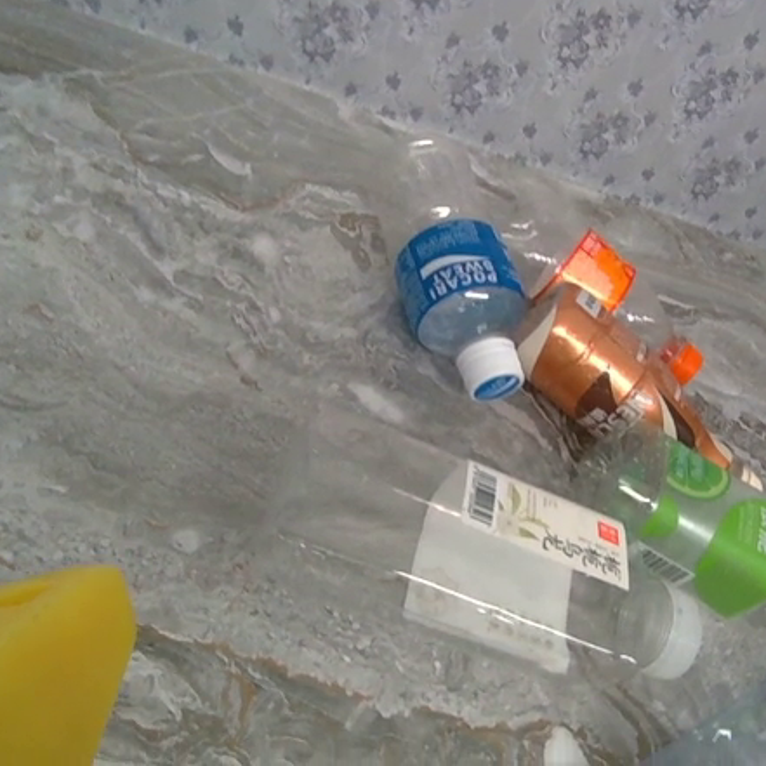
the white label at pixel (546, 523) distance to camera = 11 inches
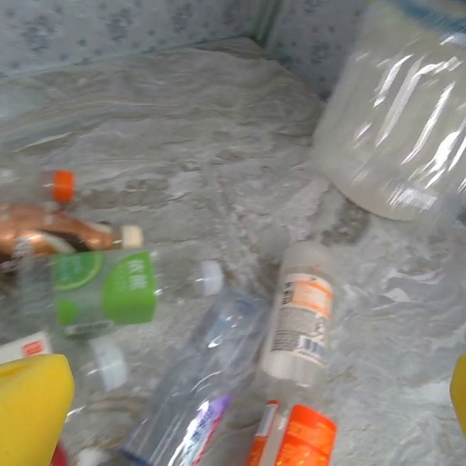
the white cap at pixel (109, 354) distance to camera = 11 inches
